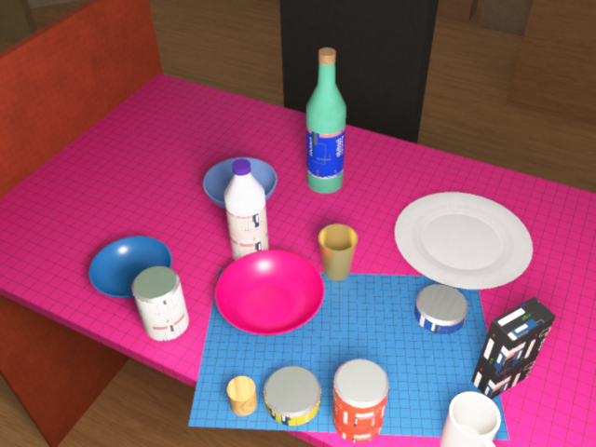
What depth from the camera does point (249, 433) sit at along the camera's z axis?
1.729 meters

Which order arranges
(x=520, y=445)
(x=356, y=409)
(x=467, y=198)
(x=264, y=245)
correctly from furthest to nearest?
(x=467, y=198) → (x=264, y=245) → (x=520, y=445) → (x=356, y=409)

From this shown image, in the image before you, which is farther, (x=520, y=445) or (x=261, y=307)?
(x=261, y=307)

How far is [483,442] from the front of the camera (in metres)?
0.782

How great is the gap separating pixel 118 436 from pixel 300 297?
988 millimetres

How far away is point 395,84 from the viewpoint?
2.258 metres

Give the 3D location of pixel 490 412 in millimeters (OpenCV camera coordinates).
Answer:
(261, 256, 814)

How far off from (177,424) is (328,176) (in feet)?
3.156

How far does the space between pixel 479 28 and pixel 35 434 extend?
3.035 metres

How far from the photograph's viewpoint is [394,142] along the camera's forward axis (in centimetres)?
136.5

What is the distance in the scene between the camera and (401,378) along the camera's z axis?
934 millimetres

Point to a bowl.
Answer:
(269, 291)

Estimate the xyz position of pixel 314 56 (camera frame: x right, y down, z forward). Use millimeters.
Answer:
(64, -653, 2347)

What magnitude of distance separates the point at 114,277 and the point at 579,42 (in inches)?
90.61

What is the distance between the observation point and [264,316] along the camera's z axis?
102.0cm

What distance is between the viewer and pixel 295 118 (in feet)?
4.726

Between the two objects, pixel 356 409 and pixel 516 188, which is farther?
pixel 516 188

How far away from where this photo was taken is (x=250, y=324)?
1.002m

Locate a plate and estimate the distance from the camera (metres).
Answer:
(463,240), 1.137 metres
